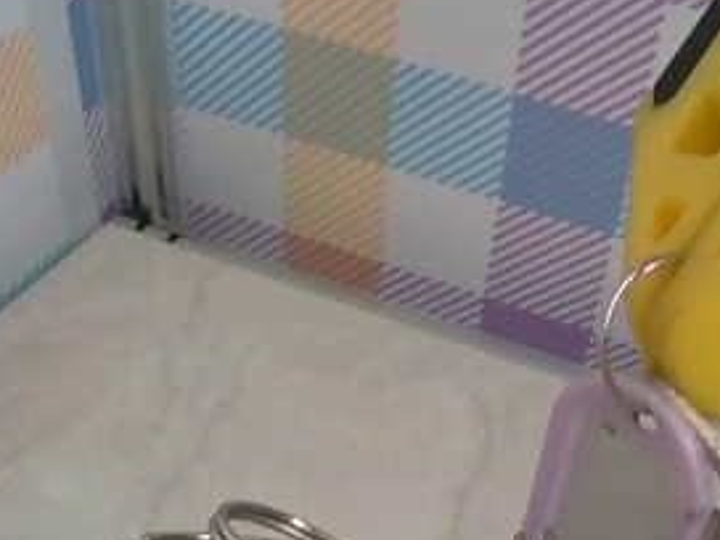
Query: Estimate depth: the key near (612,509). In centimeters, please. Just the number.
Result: 11.7
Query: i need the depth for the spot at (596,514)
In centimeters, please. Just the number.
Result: 11.8
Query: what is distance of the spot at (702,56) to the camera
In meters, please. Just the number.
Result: 0.130
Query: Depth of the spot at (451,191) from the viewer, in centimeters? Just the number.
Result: 76.6
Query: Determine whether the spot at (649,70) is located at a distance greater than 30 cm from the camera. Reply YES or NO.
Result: YES
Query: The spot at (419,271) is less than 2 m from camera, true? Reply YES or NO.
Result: YES
